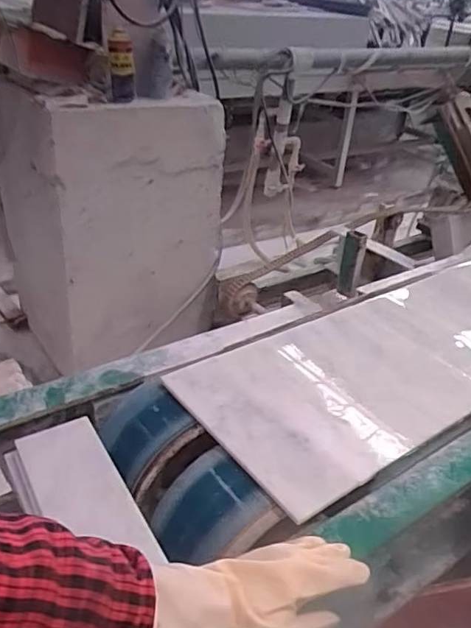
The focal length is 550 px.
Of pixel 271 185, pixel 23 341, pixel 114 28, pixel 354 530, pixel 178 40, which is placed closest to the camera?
pixel 354 530

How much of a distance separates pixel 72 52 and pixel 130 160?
0.964 ft

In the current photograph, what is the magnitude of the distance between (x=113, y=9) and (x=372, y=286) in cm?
98.2

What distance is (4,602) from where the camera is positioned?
307 mm

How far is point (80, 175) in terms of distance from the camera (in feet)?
4.837

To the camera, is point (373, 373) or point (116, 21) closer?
point (373, 373)

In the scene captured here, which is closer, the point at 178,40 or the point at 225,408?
the point at 225,408

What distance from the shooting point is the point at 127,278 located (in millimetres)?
1735

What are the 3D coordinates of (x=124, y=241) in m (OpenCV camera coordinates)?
(-0.334, -0.215, 1.653)

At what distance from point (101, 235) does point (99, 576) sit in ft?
4.357

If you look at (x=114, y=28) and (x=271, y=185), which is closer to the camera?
(x=114, y=28)

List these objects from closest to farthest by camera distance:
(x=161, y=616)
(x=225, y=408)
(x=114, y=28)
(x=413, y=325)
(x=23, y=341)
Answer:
1. (x=161, y=616)
2. (x=225, y=408)
3. (x=413, y=325)
4. (x=114, y=28)
5. (x=23, y=341)

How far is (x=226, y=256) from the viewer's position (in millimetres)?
2958

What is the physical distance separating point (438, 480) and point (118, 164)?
3.913 ft

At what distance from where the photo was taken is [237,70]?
2282 mm

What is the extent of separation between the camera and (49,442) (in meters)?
0.733

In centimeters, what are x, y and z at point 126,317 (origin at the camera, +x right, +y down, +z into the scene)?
(-36.0, 1.4, 180.6)

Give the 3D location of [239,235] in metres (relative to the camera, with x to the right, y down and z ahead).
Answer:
(0.020, -0.417, 2.930)

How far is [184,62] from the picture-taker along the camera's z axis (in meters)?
1.817

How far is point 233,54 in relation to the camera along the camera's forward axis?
7.319ft

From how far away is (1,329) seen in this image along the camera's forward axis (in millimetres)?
2162

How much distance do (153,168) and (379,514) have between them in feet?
4.093

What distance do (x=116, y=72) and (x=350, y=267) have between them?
33.79 inches
